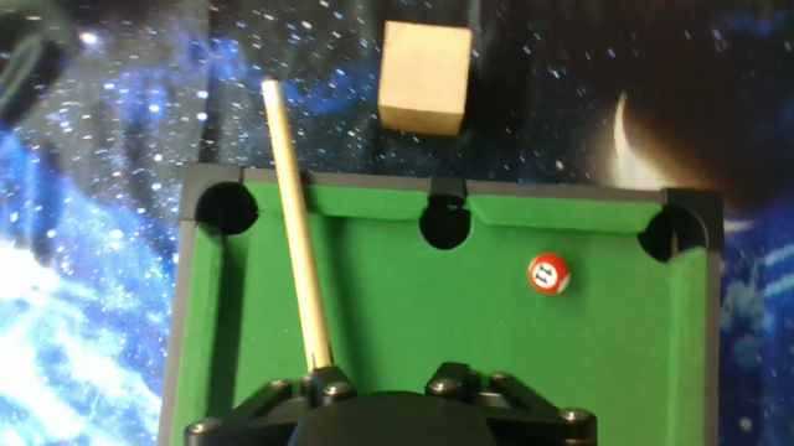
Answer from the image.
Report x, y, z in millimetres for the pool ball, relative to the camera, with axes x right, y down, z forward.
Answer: (91, 34, 343)
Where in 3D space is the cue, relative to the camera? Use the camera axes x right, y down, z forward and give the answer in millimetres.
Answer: (-62, 11, 345)
